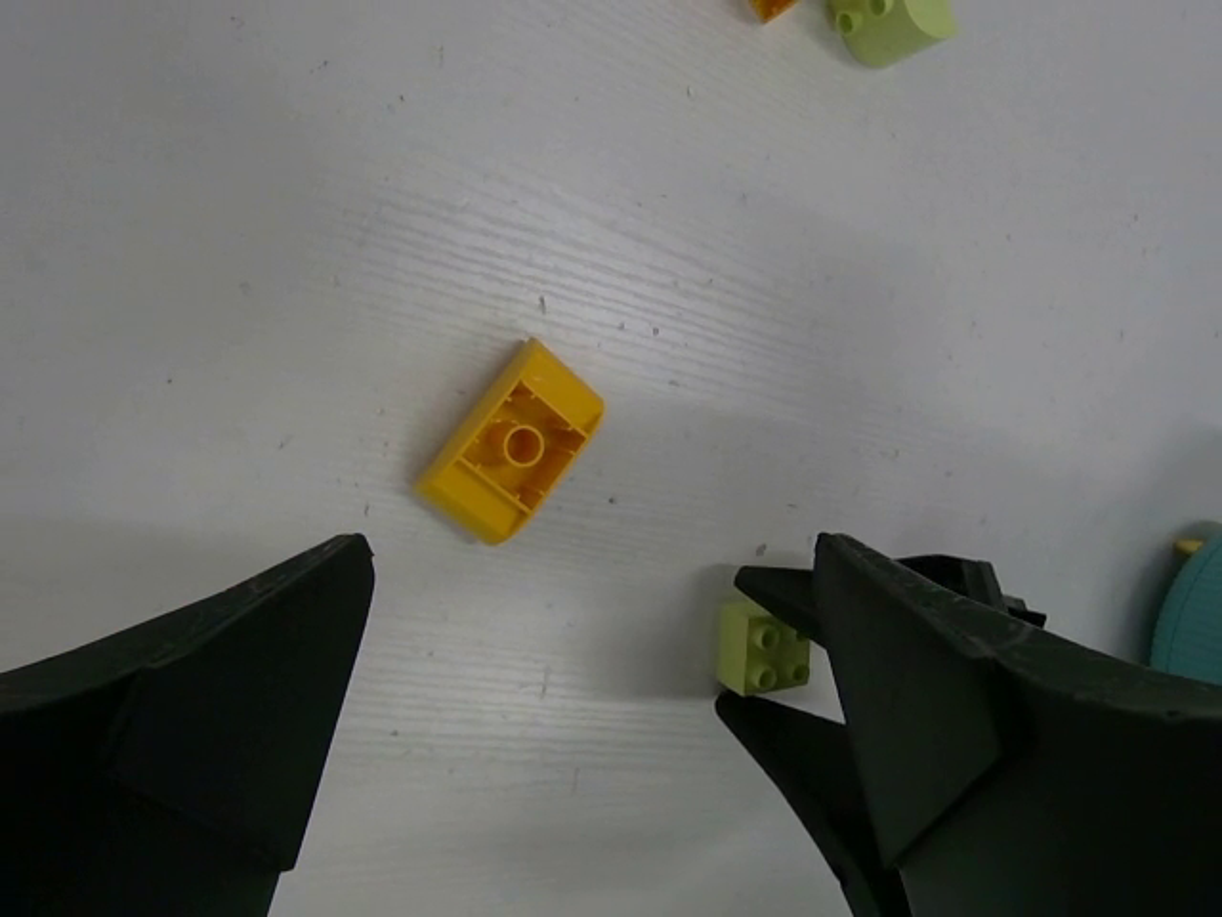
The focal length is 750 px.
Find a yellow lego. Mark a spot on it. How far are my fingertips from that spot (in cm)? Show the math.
Where the fingertips would meet: at (587, 551), depth ≈ 14.9 cm
Yellow lego: at (537, 419), depth ≈ 23.7 cm
Ahead = object depth − fingertip depth = 23.7 − 14.9 = 8.8 cm
Right of the fingertips ≈ -1.9 cm
Down from the fingertips ≈ -3.2 cm
Total distance = √(ahead² + right² + down²) = √(8.8² + (-1.9)² + (-3.2)²) = 9.6 cm
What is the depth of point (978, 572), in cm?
24.5
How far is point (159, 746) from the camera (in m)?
0.083
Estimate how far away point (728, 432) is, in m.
0.289
